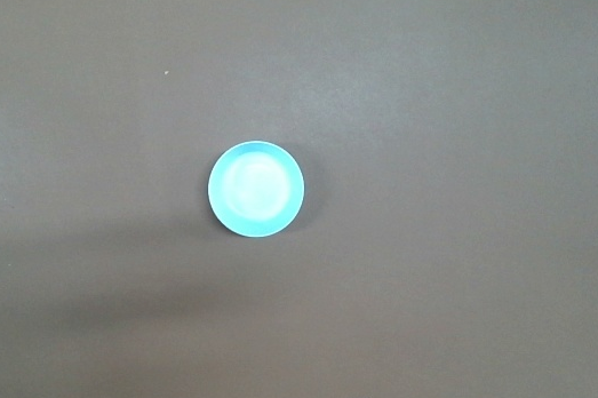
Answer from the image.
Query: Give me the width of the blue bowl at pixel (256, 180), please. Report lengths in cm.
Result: 12.2 centimeters
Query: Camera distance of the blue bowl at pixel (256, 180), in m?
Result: 0.589 meters
